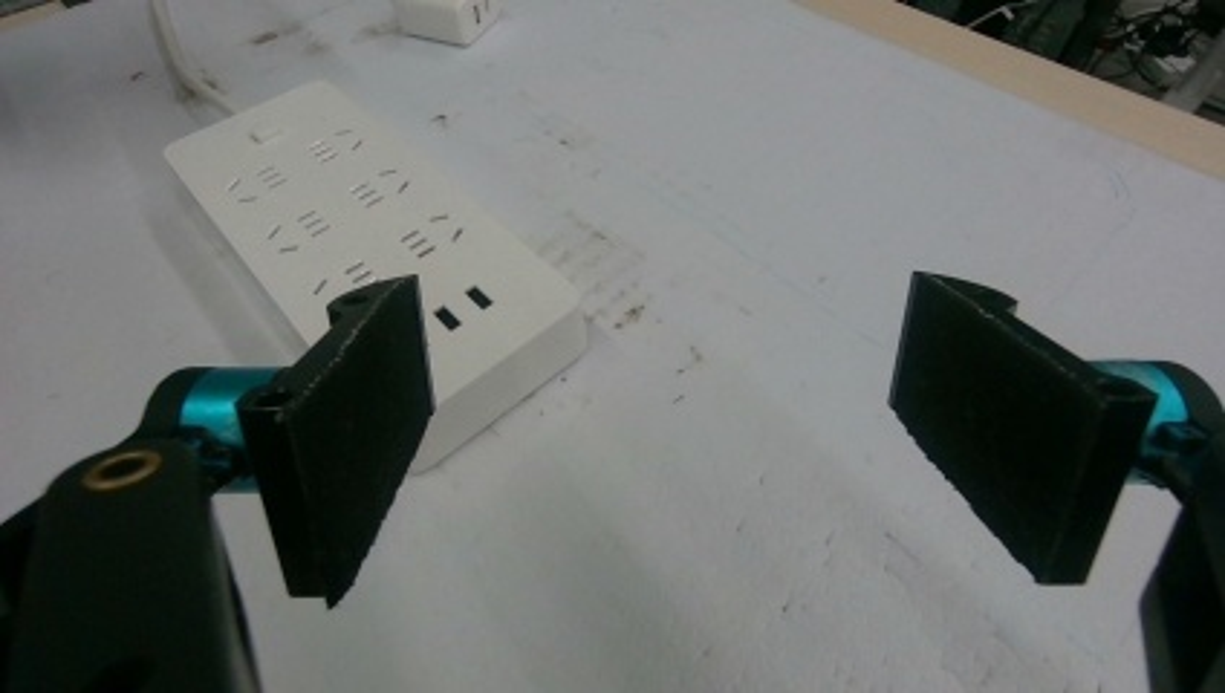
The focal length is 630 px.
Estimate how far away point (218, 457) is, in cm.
7.6
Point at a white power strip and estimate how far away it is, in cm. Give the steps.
Position in the image: (339, 212)
Opposite edges: (292, 319), (451, 186)
Size in the image = sqrt((451 - 292)**2 + (319 - 186)**2) = 207 px
True size ~ 8.5 cm
Depth = focal length * true size / size in the image = 630 * 8.5 / 207 = 25.9 cm
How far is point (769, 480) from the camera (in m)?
0.214
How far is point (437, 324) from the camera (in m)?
0.222
